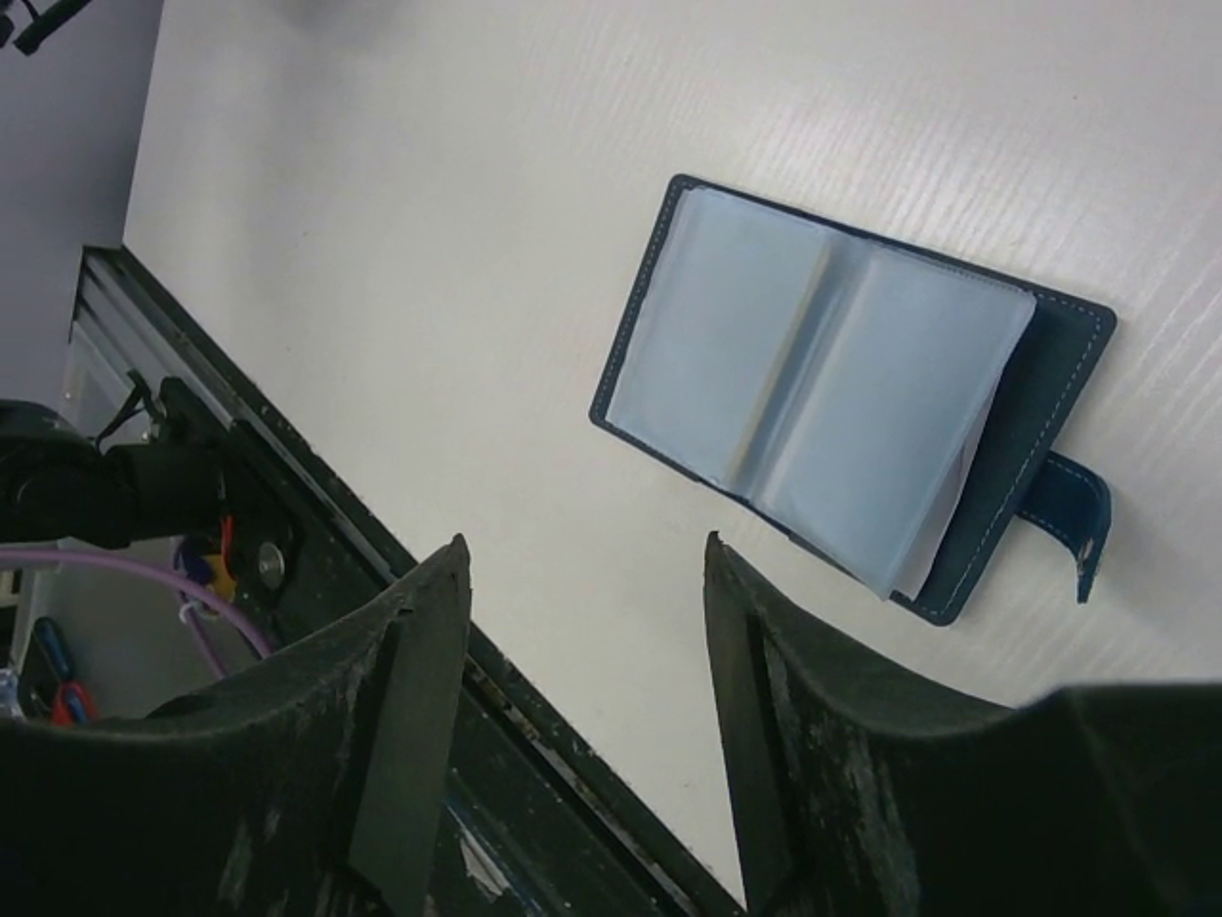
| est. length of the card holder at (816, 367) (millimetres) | 156 |
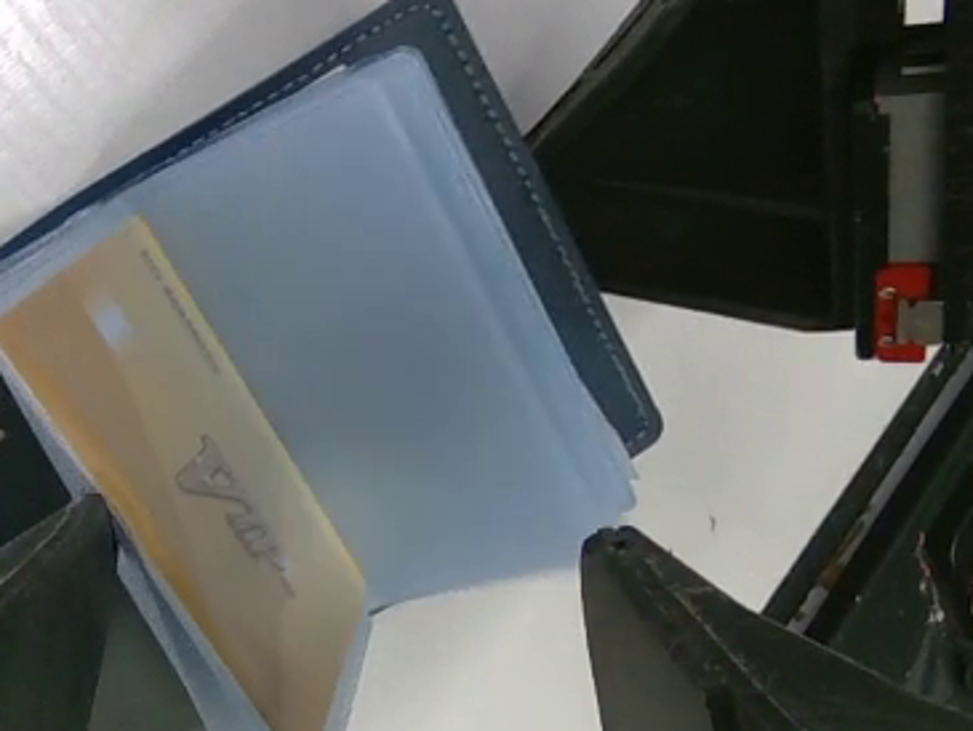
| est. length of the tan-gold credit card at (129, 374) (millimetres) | 76 |
